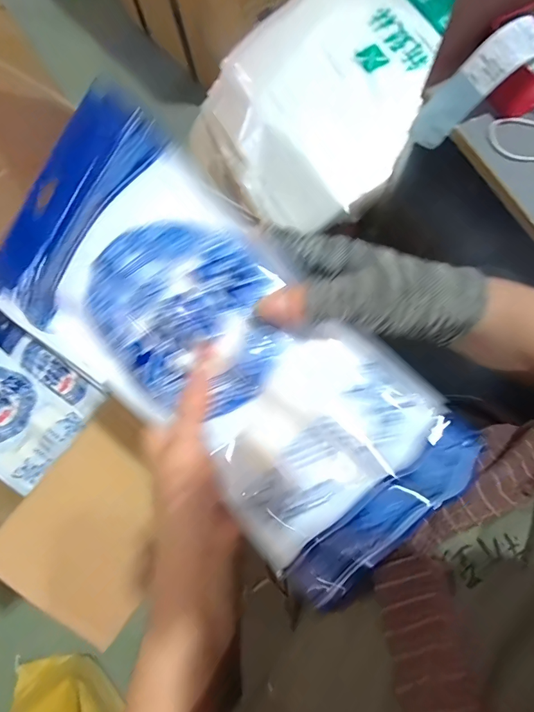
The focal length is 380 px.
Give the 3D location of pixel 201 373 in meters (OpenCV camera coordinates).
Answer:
(-0.039, 0.011, 0.232)

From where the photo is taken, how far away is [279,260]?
8.96 inches

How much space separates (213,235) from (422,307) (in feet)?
0.424

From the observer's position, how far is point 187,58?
1095 mm

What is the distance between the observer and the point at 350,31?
669 millimetres

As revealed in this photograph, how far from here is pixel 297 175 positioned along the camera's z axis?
733 millimetres

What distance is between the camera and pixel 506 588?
16.7cm

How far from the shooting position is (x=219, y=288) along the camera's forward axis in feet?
0.742

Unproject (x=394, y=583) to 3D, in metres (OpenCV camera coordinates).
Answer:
(0.064, 0.113, 0.189)

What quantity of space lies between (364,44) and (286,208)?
31.3 centimetres

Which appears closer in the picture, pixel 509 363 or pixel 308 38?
pixel 509 363

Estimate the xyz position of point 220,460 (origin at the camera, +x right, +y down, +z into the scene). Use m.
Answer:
(-0.029, 0.065, 0.238)

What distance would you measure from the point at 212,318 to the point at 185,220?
0.064 metres

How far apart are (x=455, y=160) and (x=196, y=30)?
2.859ft

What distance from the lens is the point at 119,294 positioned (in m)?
0.234

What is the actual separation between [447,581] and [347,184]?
81.2 centimetres

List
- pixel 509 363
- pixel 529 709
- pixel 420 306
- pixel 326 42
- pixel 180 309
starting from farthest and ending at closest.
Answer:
pixel 326 42 > pixel 509 363 > pixel 180 309 > pixel 420 306 > pixel 529 709

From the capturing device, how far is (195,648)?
0.794 feet

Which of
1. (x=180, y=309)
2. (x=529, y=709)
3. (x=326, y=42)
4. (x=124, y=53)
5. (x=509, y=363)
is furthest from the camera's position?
(x=124, y=53)

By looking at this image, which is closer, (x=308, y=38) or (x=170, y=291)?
(x=170, y=291)

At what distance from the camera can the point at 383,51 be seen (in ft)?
2.166

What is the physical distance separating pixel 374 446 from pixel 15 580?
44.5cm
